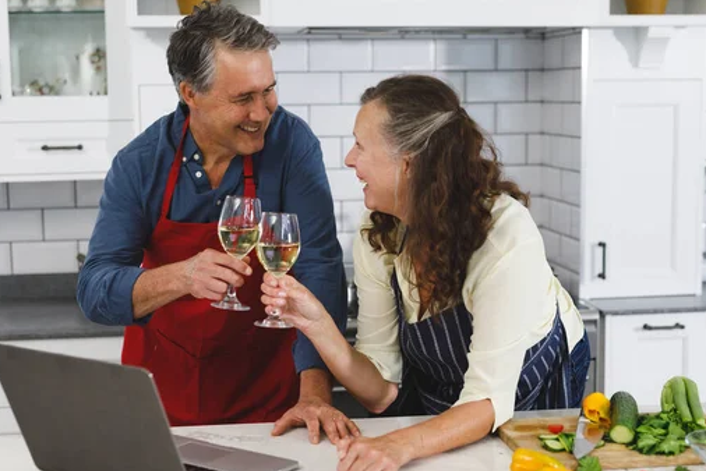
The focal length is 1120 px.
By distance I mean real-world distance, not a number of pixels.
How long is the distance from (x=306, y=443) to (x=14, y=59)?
2174 mm

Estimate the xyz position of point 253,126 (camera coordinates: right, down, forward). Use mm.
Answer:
(-226, -248, 2547)

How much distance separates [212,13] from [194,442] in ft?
3.26

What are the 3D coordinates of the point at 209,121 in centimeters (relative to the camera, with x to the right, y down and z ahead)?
(-33, -26, 257)

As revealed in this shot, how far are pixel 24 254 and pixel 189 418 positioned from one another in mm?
1664

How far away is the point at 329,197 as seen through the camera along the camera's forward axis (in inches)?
106

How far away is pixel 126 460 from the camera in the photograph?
70.7 inches

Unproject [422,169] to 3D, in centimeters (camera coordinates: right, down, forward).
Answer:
(14, -13, 229)

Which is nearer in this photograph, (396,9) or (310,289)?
(310,289)

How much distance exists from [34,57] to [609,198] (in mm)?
2002

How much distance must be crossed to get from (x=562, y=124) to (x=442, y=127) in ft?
5.84

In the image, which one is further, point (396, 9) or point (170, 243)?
point (396, 9)

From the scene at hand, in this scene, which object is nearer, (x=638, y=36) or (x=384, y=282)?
(x=384, y=282)

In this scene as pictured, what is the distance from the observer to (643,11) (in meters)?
3.80

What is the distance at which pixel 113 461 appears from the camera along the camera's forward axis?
1.82 metres

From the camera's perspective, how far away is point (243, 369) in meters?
2.78

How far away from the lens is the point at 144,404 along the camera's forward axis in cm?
170

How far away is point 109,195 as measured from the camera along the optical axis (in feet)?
8.77

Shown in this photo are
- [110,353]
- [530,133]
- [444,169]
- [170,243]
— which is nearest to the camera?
[444,169]

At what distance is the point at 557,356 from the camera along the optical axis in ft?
8.31

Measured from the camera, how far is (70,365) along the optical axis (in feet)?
5.79

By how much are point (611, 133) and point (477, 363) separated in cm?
183

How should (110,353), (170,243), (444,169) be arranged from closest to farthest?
(444,169), (170,243), (110,353)
